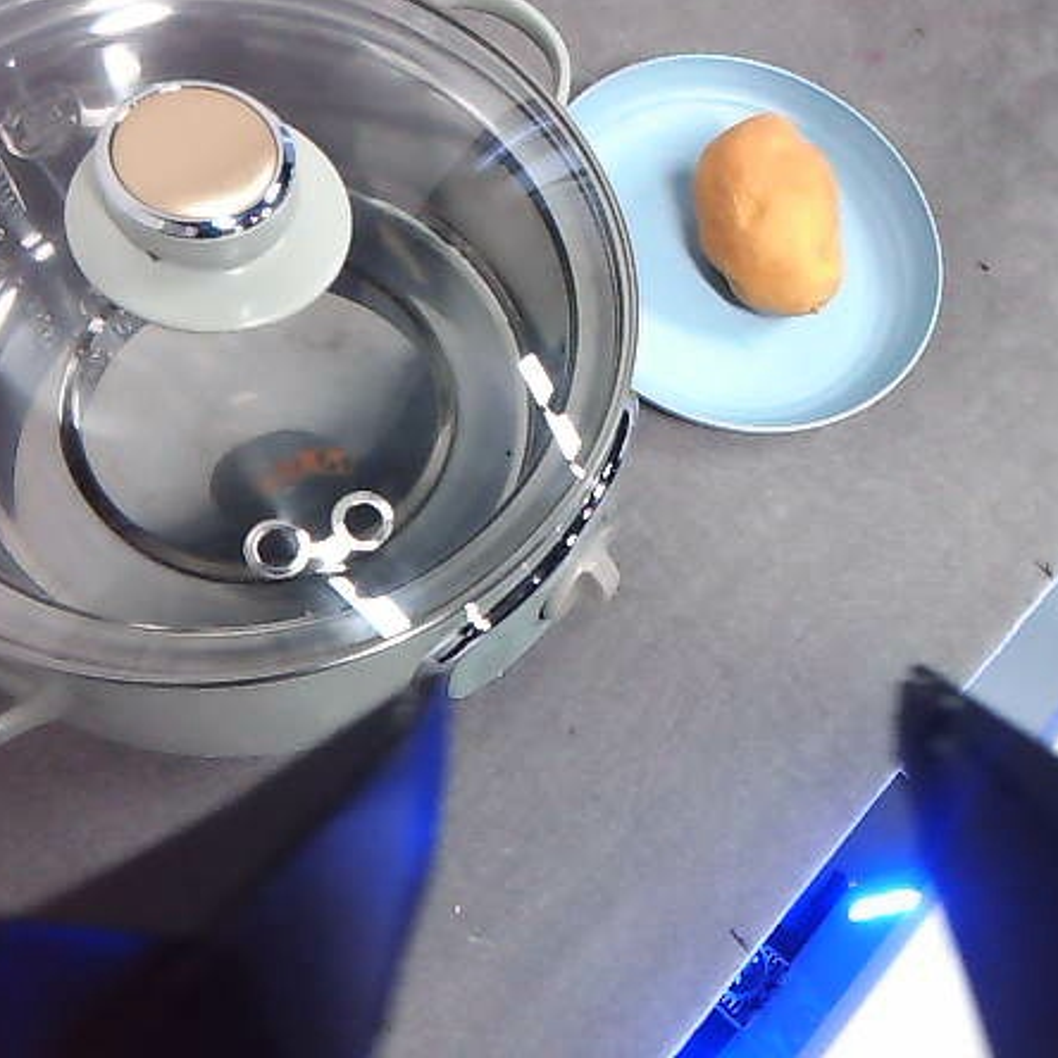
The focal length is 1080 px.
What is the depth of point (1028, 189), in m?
0.584
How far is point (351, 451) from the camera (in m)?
0.416
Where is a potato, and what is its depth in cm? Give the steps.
Position in the image: (768, 210)
Opposite edges: (761, 113), (774, 312)
Apparent span = sqrt((774 - 761)^2 + (312 - 113)^2) = 199 px
True span: about 9.1 cm
Distance = focal length * true span / apparent span = 1080 * 9.1 / 199 = 49.4 cm
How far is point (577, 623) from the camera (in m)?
0.448
